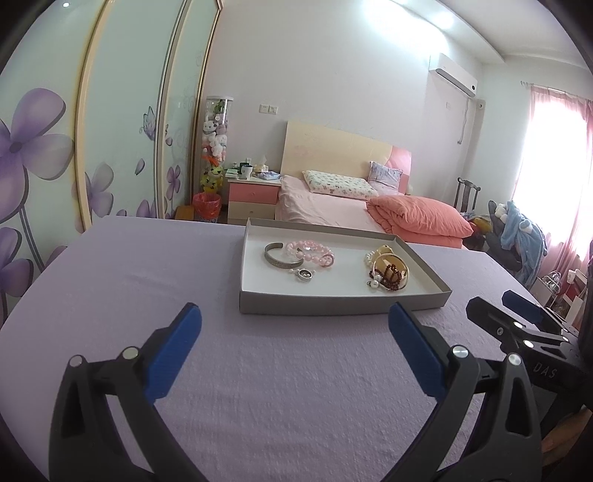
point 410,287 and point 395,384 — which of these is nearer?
point 395,384

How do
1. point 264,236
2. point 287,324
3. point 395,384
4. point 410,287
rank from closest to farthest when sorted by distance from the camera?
point 395,384
point 287,324
point 410,287
point 264,236

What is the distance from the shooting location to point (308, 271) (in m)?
0.343

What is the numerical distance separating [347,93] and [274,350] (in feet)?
8.014

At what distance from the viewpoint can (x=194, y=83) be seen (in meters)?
1.478

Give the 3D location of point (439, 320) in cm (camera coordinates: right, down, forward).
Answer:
(22.5, 12.3, 28.9)

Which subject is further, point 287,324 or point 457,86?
point 457,86

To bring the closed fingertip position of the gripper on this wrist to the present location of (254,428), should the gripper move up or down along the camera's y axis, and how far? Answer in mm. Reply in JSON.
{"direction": "down", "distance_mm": 117}

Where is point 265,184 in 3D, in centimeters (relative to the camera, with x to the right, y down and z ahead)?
(-26.1, -49.9, 192.7)

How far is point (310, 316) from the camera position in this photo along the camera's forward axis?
269 mm

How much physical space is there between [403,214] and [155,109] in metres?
1.626

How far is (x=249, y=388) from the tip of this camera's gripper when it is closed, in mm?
114

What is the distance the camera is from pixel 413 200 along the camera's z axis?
143.0 centimetres

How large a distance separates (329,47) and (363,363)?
8.455 ft

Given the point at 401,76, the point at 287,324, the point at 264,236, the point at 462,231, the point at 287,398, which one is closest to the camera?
the point at 287,398

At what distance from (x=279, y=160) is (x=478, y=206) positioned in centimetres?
263.0

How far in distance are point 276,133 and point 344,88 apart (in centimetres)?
87.0

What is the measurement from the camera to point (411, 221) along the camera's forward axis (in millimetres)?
1246

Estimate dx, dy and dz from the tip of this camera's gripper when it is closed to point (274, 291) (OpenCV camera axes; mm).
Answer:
(-29, 32, 169)

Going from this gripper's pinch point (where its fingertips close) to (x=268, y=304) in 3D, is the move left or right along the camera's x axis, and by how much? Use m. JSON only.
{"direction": "left", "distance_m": 0.031}

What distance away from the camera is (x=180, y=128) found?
147.3 cm

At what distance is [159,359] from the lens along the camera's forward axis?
6.3 cm

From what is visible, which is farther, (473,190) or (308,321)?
(473,190)

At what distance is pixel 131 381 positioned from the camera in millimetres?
48

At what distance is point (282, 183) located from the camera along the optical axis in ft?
6.598

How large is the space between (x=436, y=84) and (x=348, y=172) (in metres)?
1.780

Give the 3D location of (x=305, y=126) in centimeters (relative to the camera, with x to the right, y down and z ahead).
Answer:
(9.0, -110.9, 201.1)
